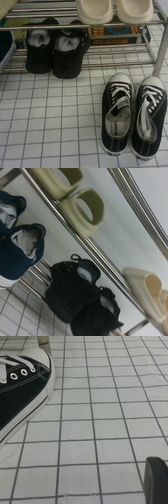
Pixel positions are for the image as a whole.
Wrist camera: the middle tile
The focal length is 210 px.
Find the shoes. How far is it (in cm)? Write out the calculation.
Position in the image: (4, 261)
Edge pixels: (1, 240), (26, 270)
Size in the image = √((26 − 1)² + (270 − 240)²) = 39 px
Actual size ≈ 6.2 cm
Distance from the camera = focal length × actual size ÷ size in the image = 210 × 6.2 ÷ 39 = 33.4 cm
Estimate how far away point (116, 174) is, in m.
0.39
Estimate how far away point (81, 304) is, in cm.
43.5
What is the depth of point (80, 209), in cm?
38.4
